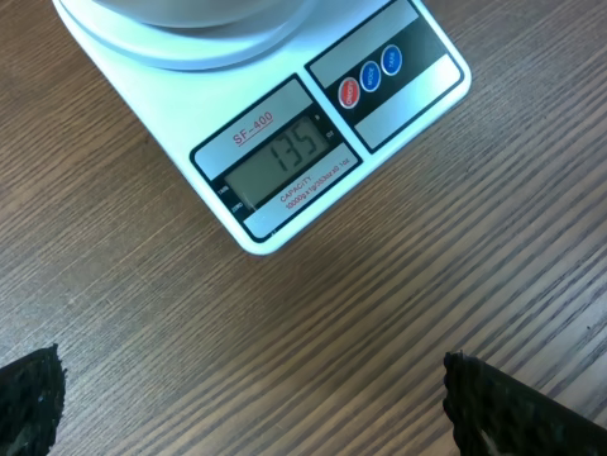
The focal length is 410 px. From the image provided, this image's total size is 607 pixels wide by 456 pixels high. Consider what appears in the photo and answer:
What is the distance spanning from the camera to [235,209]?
19.4 centimetres

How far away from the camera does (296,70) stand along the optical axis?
0.663 feet

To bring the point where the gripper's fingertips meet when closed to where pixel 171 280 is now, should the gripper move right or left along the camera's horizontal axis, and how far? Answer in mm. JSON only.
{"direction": "left", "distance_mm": 58}

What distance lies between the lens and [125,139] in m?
0.209

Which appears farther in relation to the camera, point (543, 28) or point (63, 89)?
point (543, 28)

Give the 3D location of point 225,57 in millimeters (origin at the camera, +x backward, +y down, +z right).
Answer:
(-189, -80, -37)

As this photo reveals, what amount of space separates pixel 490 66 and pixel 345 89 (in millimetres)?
95

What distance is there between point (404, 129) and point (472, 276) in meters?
0.086

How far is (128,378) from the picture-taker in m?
0.195

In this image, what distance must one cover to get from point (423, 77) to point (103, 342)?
210 millimetres

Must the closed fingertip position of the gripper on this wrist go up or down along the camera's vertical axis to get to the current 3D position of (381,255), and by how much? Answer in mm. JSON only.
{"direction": "up", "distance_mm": 20}

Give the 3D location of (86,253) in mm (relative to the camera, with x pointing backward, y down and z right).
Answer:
(-199, 13, -111)

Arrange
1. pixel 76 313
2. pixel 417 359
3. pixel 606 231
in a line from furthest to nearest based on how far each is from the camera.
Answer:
1. pixel 606 231
2. pixel 417 359
3. pixel 76 313

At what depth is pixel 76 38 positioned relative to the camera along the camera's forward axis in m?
0.195

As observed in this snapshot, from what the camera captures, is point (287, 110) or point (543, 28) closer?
point (287, 110)

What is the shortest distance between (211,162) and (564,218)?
19.4 cm

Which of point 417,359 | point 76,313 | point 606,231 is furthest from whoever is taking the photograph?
point 606,231

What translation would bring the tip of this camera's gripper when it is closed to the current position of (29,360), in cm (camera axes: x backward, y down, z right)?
(1.6, -0.7, -4.6)

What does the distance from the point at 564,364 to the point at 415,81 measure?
0.168 m

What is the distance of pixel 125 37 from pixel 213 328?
144 millimetres

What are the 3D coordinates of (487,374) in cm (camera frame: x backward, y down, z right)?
(-8.8, 3.0, 3.8)

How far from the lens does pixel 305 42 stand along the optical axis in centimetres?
20.4

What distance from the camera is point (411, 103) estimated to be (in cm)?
21.4

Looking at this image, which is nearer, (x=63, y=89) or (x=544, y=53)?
(x=63, y=89)

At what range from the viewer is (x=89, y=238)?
201 mm

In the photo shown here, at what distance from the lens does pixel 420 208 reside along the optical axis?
22.7cm

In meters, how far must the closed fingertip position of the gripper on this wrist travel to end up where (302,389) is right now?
0.122
